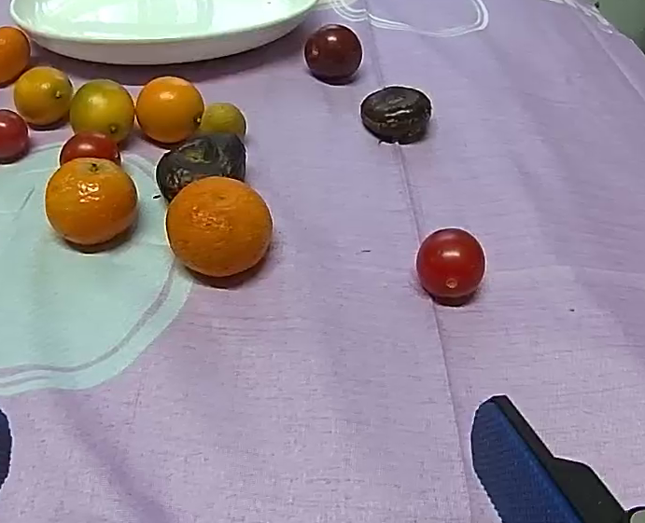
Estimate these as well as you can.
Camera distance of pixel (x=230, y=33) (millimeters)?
Approximately 347 millimeters.
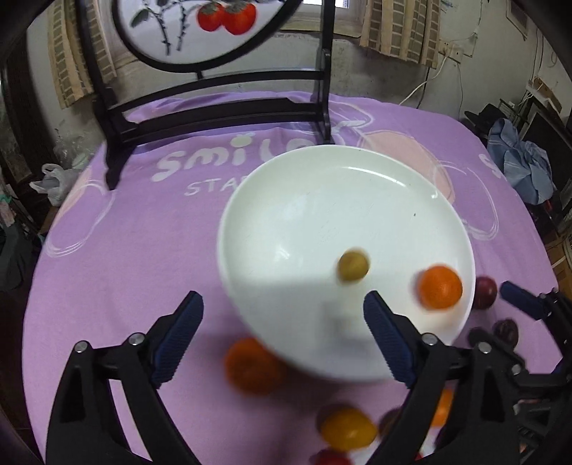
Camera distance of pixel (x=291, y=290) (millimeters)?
Approximately 183 millimeters.
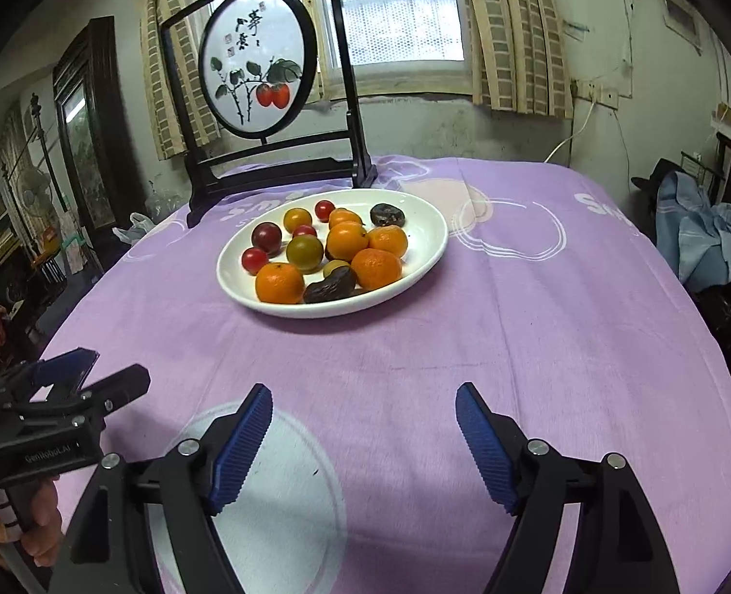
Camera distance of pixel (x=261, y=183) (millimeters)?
Approximately 515 millimeters.
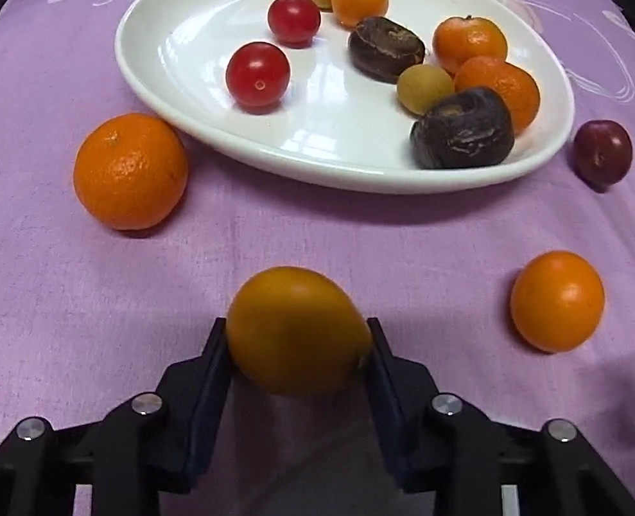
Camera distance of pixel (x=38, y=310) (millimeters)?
Approximately 122 millimeters.
